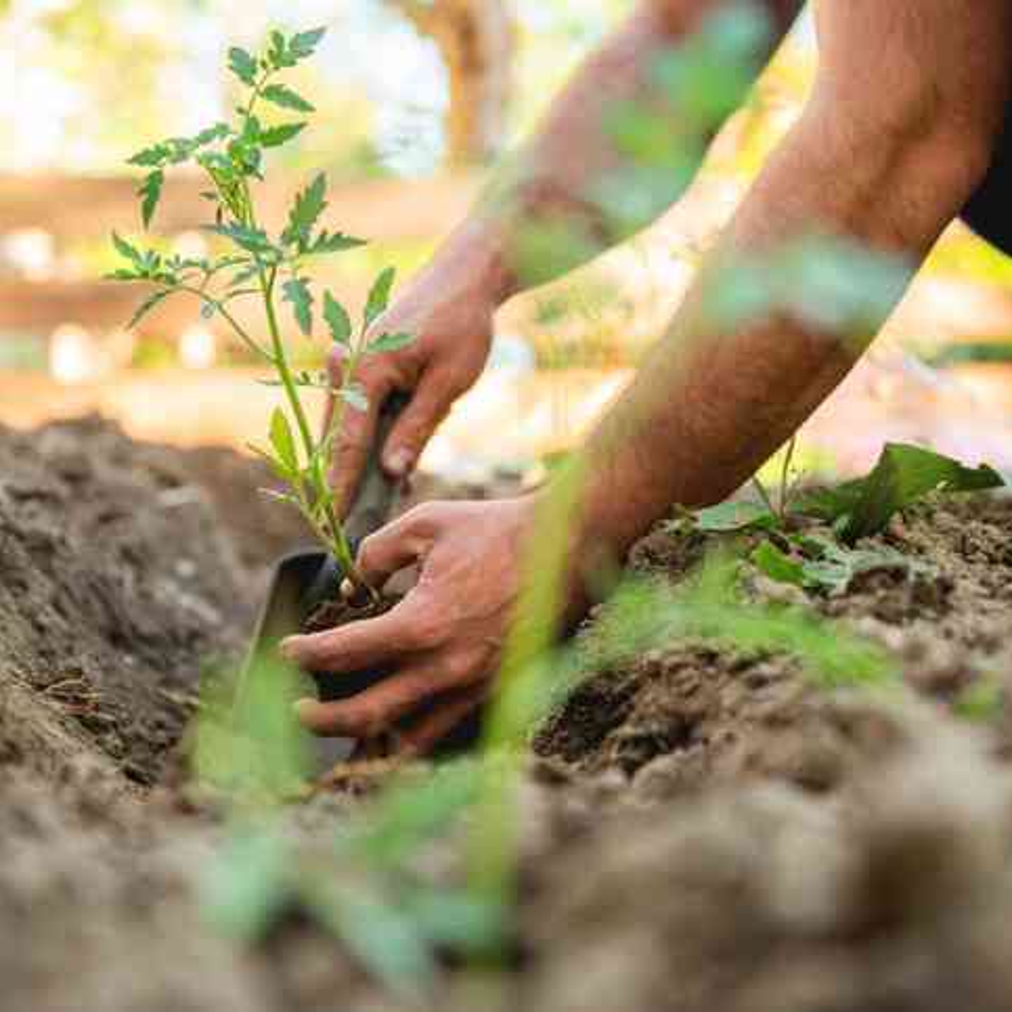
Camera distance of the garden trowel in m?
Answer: 1.24 m
